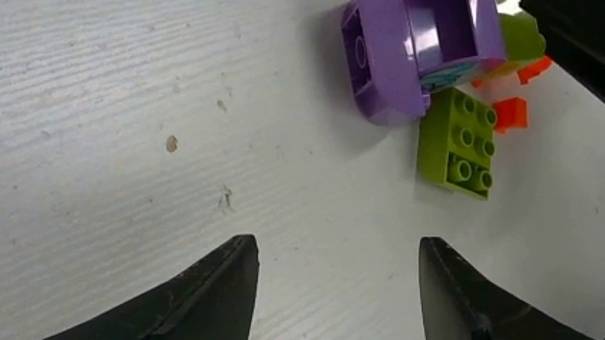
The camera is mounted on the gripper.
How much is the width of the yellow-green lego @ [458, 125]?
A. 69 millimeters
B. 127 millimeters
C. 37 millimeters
C
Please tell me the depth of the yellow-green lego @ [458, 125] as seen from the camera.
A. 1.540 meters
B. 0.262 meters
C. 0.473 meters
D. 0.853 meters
B
